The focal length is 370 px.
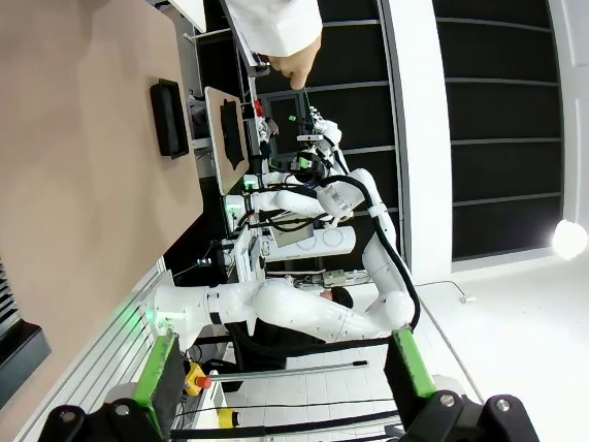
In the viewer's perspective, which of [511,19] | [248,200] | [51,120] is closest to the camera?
[51,120]

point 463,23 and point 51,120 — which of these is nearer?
point 51,120

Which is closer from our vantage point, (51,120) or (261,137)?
(51,120)

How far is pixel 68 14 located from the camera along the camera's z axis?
42.7 cm

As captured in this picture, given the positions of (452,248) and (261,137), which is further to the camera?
(452,248)

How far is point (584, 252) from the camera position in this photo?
4614 millimetres

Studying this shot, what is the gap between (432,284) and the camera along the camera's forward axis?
4919mm

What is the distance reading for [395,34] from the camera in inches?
159.32

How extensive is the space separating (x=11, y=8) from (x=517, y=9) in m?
5.838

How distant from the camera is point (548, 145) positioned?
4.619m

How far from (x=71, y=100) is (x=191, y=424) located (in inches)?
37.15

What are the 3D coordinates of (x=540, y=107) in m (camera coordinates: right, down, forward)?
(3.578, -1.678, 4.465)

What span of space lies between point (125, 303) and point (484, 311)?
4338 mm

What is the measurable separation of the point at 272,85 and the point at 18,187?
4.526 meters

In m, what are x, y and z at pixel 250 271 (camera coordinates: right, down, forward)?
(-0.286, 0.322, 2.385)

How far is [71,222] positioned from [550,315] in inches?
190.17

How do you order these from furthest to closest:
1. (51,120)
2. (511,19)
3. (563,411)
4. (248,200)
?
1. (511,19)
2. (563,411)
3. (248,200)
4. (51,120)

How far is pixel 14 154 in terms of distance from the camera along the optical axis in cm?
32.9

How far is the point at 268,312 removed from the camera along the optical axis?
0.912 metres

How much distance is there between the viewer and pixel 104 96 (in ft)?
1.817

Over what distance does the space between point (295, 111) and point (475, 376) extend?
3.704 meters

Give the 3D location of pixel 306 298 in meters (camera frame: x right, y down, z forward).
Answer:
(0.032, 0.198, 0.937)

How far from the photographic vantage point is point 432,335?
12.671 ft
